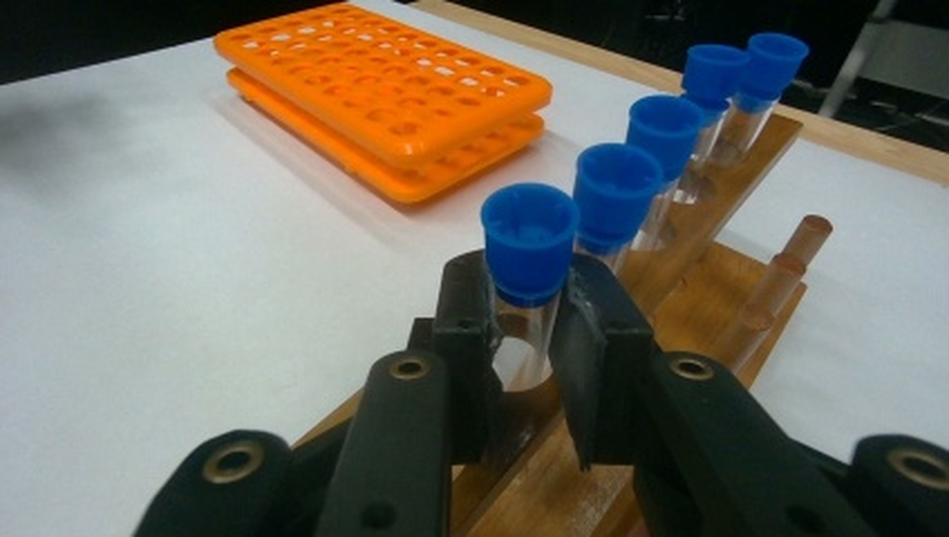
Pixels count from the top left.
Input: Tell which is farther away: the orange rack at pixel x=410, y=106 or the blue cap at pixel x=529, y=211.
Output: the orange rack
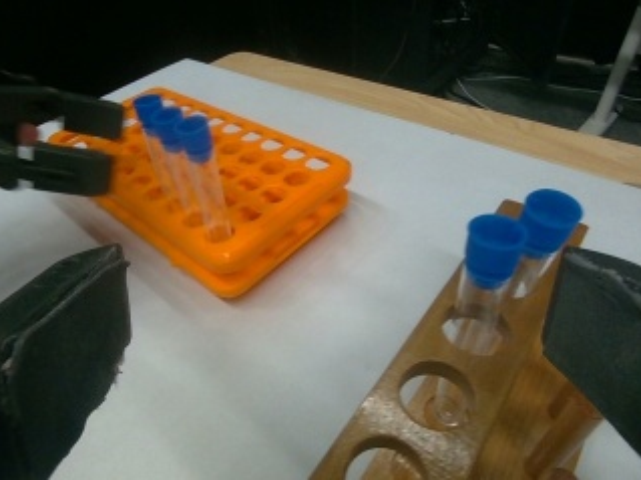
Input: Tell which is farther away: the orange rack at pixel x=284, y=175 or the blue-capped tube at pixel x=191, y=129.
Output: the orange rack
